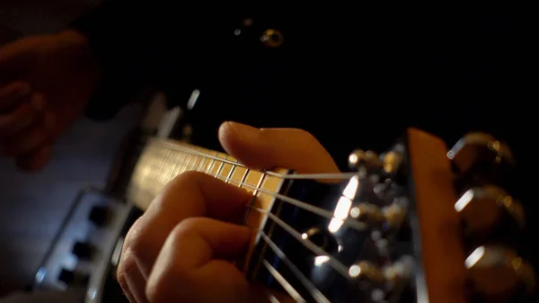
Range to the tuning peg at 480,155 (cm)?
20.3cm, roughly.
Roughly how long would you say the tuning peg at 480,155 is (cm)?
Roughly 2.0cm.
